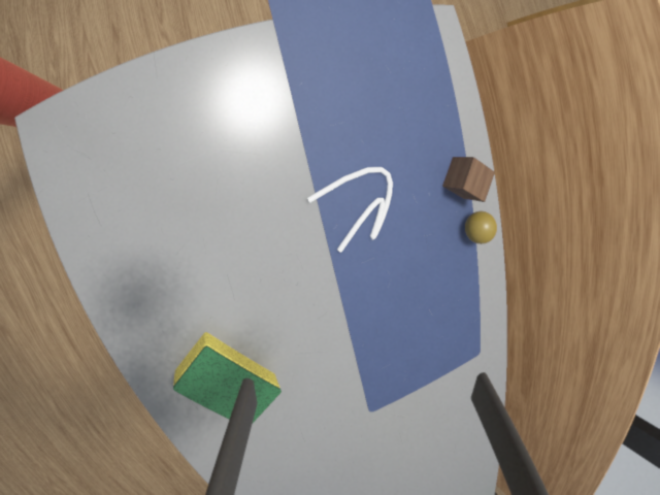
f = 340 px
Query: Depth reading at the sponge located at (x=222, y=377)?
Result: Depth: 319 millimetres.
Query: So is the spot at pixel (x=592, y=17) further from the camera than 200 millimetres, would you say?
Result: yes
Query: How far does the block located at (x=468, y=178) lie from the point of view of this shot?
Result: Maybe 362 millimetres.
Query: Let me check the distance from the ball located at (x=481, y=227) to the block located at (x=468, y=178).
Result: 66 millimetres or so.
